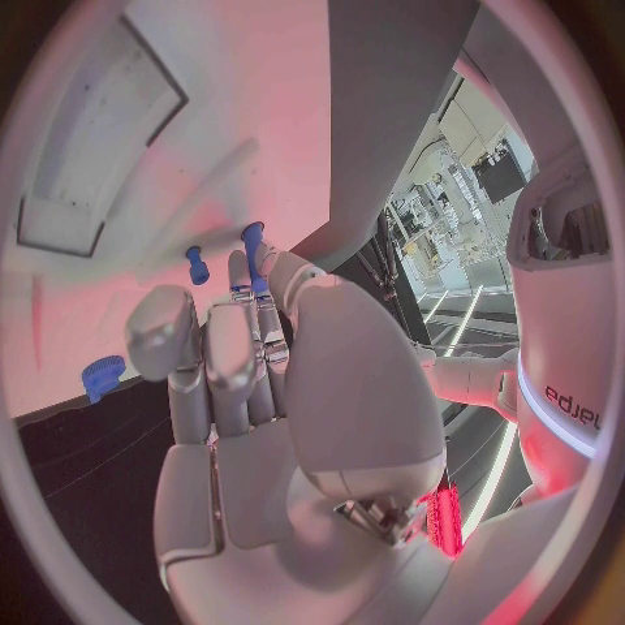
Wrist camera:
1. hey which is further back, the peg located at (250, 251) or the surface at (294, 146)
the peg located at (250, 251)
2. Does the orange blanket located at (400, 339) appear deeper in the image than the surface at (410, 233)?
This photo doesn't show any orange blanket.
3. How far apart are the surface at (442, 253) and the surface at (429, 205) in real space, point to point (metres)?
0.85 m
